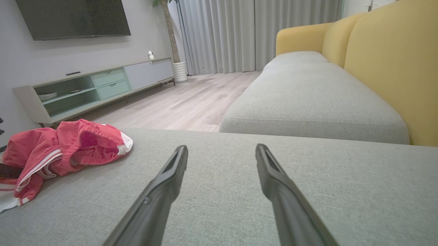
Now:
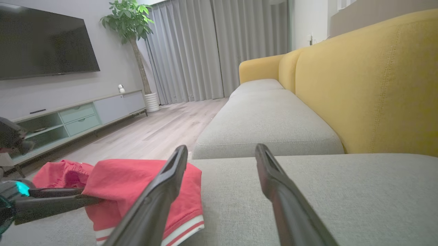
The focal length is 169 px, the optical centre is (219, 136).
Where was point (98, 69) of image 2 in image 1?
[128, 34]
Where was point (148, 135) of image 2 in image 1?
[174, 105]
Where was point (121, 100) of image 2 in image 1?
[150, 67]
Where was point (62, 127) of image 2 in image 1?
[95, 91]
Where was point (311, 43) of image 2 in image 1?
[370, 8]
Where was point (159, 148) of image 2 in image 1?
[185, 118]
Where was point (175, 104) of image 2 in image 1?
[202, 75]
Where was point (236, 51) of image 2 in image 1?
[275, 18]
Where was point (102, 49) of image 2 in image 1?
[133, 11]
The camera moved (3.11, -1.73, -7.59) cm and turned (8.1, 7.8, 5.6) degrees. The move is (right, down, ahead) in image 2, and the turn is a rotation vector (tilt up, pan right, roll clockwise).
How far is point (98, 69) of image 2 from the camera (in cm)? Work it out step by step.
Match in image 1: (128, 34)
Lens distortion: small
Without the rotation = (128, 34) rotated by (-8.1, -7.8, -5.6) degrees = (95, 67)
Shift in x = 95 - 98 = -3 px, too small to triangulate
Depth ~ 248.7 cm
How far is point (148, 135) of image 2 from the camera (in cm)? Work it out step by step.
Match in image 1: (174, 105)
Lens distortion: small
Without the rotation = (174, 105) rotated by (-8.1, -7.8, -5.6) degrees = (147, 134)
Shift in x = 147 - 148 = -1 px, too small to triangulate
Depth ~ 204.1 cm
